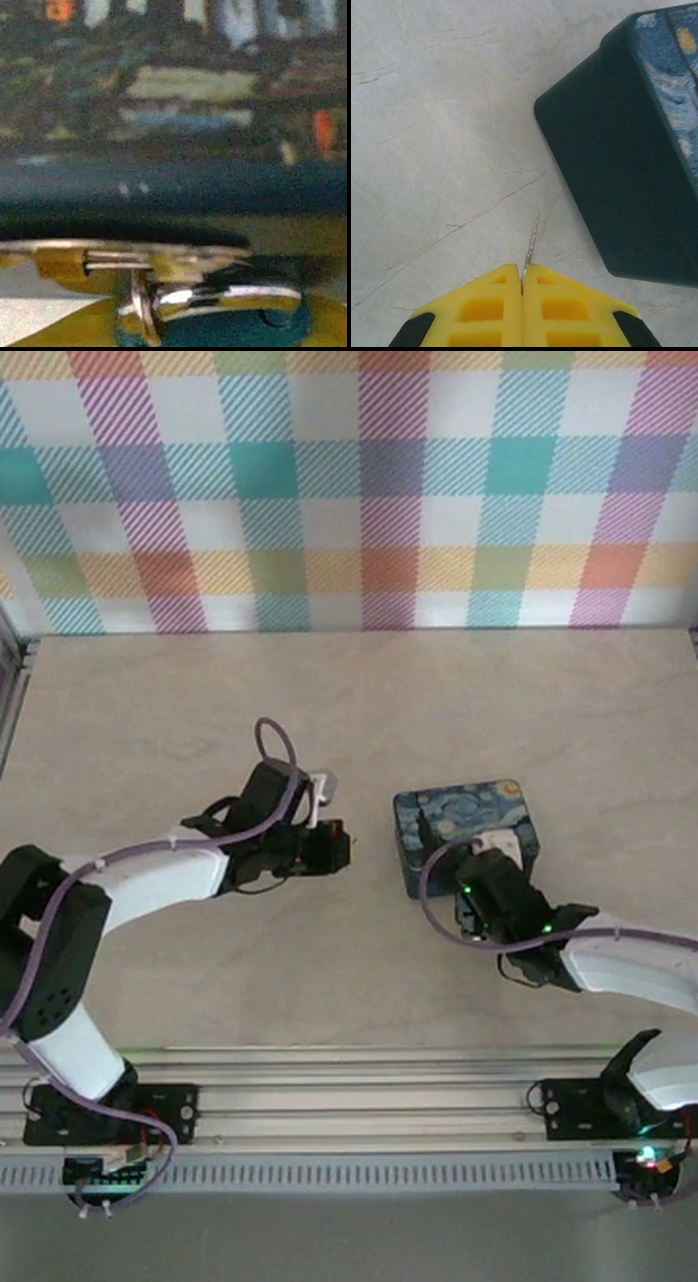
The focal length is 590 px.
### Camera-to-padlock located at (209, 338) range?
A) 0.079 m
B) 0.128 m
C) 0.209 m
A) 0.079 m

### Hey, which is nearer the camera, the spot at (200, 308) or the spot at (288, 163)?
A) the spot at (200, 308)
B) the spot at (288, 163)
B) the spot at (288, 163)

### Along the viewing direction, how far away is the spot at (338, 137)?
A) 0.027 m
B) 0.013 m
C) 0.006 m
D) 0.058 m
D) 0.058 m

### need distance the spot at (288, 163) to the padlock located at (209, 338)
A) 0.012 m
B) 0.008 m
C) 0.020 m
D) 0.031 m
D) 0.031 m

